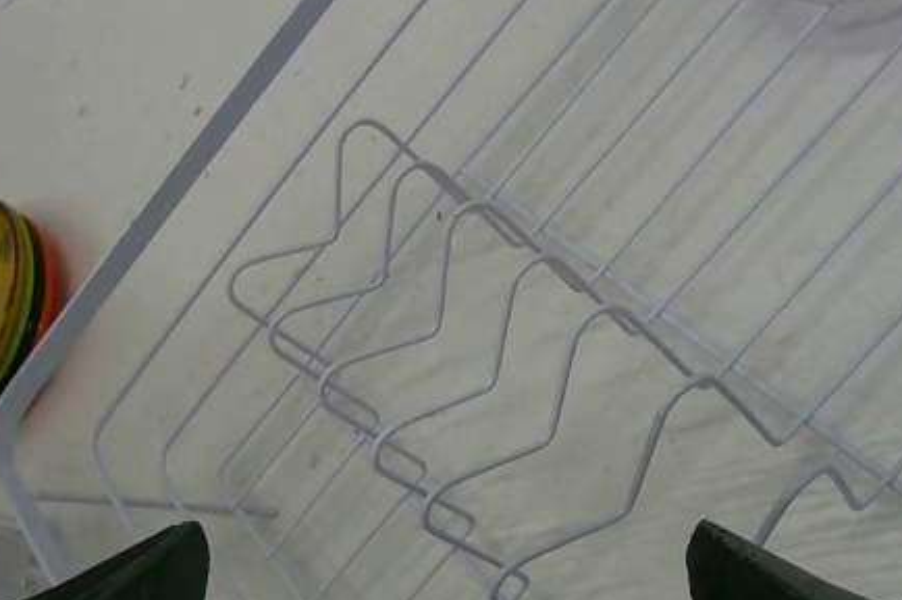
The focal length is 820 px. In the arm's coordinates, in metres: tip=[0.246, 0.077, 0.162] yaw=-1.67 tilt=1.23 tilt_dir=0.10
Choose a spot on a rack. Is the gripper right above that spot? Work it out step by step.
Rack: pixel (749, 246)
Spot straight below the gripper: (661, 592)
Error right in the picture ~ 0.040 m
Error up in the picture ~ 0.120 m
Picture right, in the arm's axes = (cos(yaw), sin(yaw)) = (cos(-1.67), sin(-1.67)) = (-0.099, -0.995)
Picture up, in the arm's axes = (-sin(yaw), cos(yaw)) = (0.995, -0.099)
Move = error right * picture right + error up * picture up = 0.040 * (-0.099, -0.995) + 0.120 * (0.995, -0.099) = (0.115, -0.052) m
New position = tip + move = (0.246, 0.077) + (0.115, -0.052) = (0.361, 0.025) m
Distance to move = sqrt(0.115**2 + (-0.052)**2) = 0.126 m
Lined up (within 0.02 m)? 0.126 >= 0.02, so no
